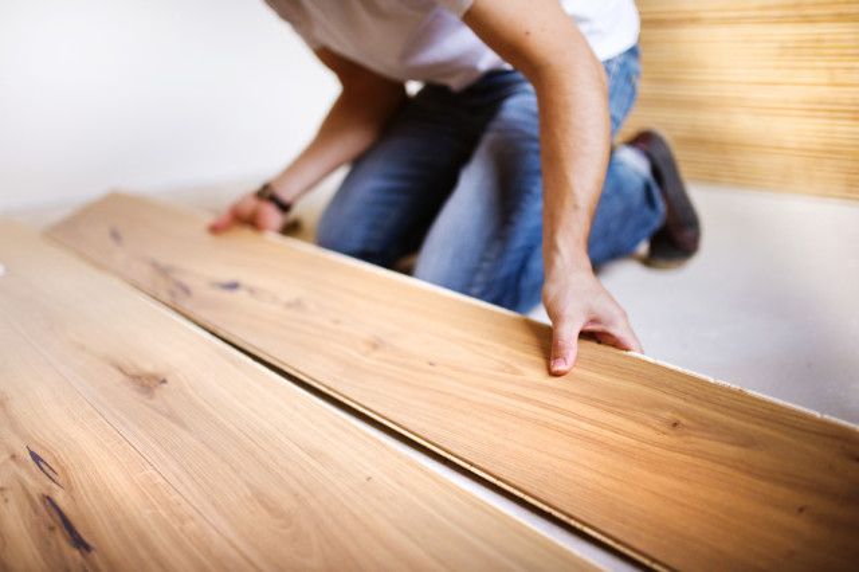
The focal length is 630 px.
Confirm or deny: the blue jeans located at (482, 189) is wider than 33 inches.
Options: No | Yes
No
